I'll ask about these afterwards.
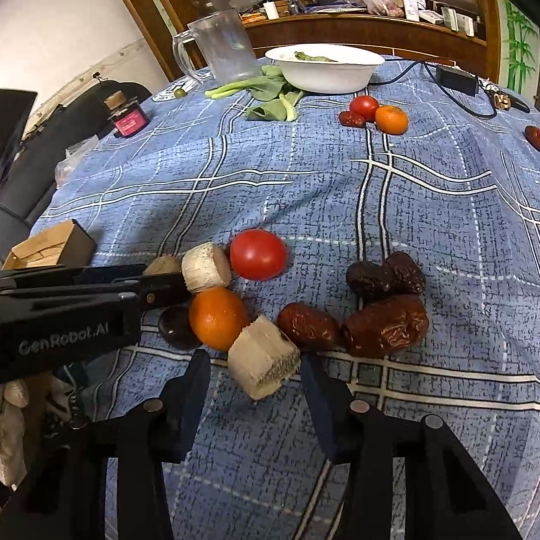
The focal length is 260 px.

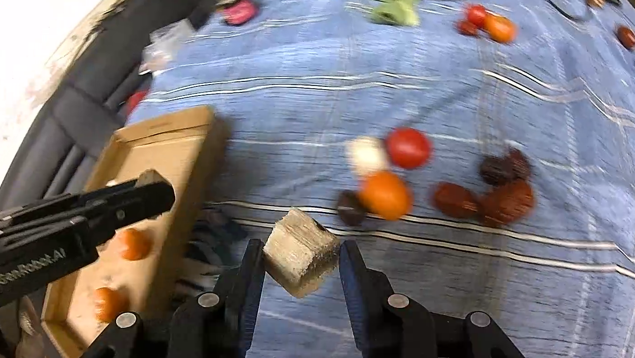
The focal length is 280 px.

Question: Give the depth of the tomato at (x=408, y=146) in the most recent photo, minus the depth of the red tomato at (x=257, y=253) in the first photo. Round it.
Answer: 4cm

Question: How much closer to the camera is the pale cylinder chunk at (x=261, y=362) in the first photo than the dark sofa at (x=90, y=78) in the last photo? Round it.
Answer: 75cm

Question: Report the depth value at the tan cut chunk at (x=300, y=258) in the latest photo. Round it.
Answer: around 10cm

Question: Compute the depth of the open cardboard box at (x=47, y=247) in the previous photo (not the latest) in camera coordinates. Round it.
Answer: around 24cm

